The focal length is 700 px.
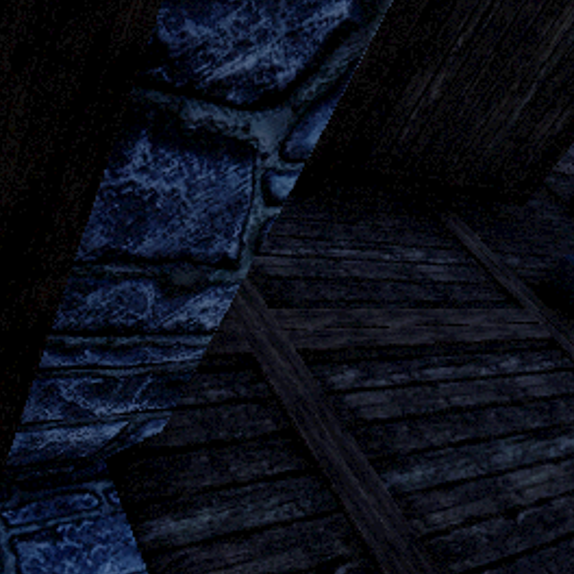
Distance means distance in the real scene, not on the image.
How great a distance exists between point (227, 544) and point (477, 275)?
154 inches

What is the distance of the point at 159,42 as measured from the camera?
1.57 m

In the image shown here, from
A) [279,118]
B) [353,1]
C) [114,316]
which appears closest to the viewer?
[353,1]

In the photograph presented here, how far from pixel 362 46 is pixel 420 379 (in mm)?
2839

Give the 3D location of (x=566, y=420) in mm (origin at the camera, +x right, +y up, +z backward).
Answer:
(1873, -924, -4807)

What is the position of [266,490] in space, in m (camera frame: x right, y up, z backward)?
(-0.10, -0.93, -3.09)

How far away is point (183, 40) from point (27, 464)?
1.61m

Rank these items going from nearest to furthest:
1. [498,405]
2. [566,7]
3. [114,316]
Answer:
[114,316], [498,405], [566,7]

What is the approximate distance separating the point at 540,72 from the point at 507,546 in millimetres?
4285

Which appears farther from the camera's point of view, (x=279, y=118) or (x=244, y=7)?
(x=279, y=118)

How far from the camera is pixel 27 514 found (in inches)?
95.0

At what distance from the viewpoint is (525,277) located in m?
6.47

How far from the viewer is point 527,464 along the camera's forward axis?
13.8 feet

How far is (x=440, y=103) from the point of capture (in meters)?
5.92

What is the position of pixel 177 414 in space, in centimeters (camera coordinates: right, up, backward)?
(-52, -60, -320)

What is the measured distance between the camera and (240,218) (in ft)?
6.82

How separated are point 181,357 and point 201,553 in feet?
2.78

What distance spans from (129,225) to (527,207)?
697 centimetres

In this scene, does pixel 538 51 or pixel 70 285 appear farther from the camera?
pixel 538 51

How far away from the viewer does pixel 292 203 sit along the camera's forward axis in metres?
5.48

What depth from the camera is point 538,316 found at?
5842 mm

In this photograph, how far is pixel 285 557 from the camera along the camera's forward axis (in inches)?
112
